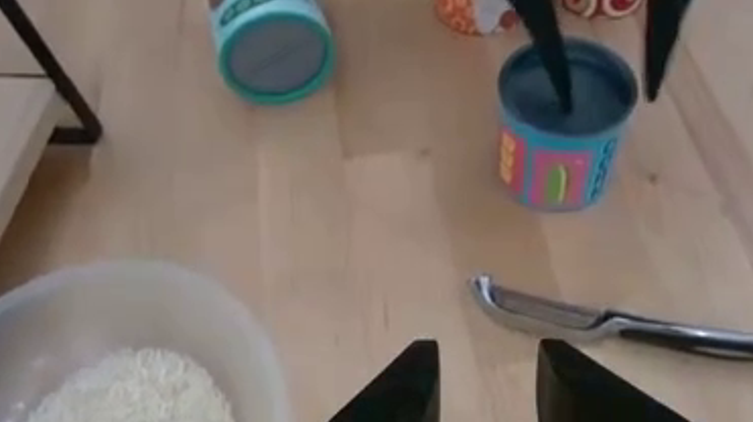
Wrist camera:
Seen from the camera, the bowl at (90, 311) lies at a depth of 27.9cm.
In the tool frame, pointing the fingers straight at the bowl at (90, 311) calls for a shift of 15.3cm left and 6.4cm down.
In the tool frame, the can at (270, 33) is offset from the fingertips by 9.1cm left, 4.5cm up and 26.1cm forward.
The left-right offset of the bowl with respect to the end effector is 15.3cm left.
